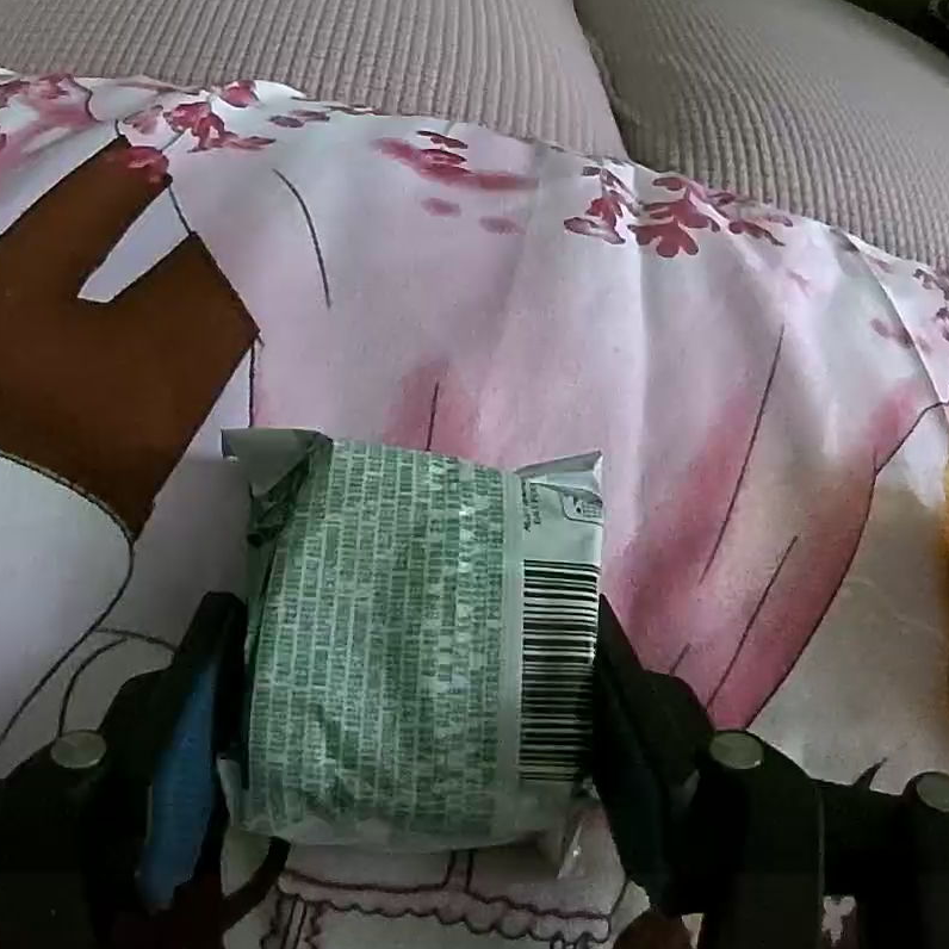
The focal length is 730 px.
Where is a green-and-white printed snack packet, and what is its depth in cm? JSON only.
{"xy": [425, 597], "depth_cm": 10.0}
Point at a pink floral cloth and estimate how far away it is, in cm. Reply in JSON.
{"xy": [782, 377], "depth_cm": 17.8}
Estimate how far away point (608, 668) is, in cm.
9.5
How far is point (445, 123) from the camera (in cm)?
24.5
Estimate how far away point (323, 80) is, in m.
0.28
